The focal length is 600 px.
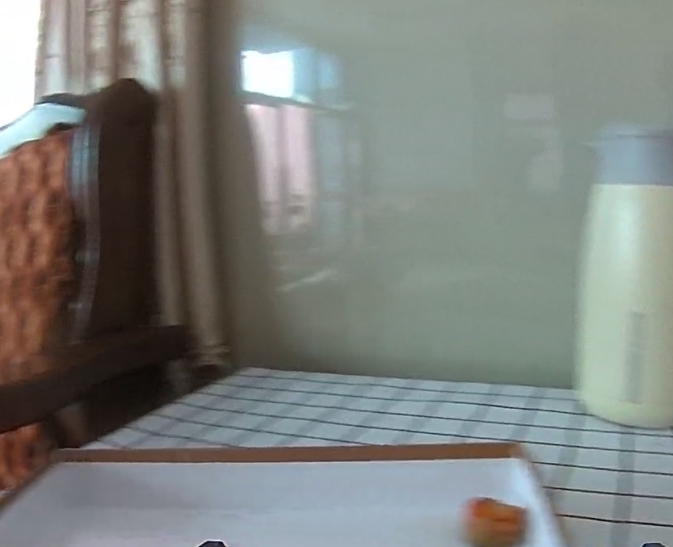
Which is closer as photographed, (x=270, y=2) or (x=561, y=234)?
(x=561, y=234)

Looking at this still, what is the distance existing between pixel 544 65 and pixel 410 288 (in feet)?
0.99

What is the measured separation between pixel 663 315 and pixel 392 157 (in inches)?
14.49

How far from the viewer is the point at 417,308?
0.70 m

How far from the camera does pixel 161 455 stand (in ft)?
1.27

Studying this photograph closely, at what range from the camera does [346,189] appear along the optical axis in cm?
73.7

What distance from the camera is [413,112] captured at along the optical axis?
690mm

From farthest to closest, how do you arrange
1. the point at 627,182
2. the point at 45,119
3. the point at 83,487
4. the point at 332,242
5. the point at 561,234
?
1. the point at 45,119
2. the point at 332,242
3. the point at 561,234
4. the point at 627,182
5. the point at 83,487

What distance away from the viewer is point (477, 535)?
1.006 ft

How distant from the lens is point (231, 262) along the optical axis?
823mm

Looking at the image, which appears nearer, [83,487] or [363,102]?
[83,487]

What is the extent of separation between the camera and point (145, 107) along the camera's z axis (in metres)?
0.77

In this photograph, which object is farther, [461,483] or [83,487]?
[83,487]

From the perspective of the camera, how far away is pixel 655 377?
45.4 cm

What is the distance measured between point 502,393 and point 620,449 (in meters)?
0.18

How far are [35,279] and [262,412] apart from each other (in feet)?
1.17

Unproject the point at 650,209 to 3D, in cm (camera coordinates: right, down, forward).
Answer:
(25.7, -6.3, 45.6)

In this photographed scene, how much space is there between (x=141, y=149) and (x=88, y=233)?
0.14 metres

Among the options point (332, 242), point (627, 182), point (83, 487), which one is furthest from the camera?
point (332, 242)

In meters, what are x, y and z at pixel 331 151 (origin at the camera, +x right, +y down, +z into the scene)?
(-0.009, -0.152, 0.742)

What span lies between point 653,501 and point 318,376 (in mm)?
435

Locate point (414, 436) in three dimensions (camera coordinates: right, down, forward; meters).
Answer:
(0.066, 0.139, 0.499)

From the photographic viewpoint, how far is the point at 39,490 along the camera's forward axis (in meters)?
0.36
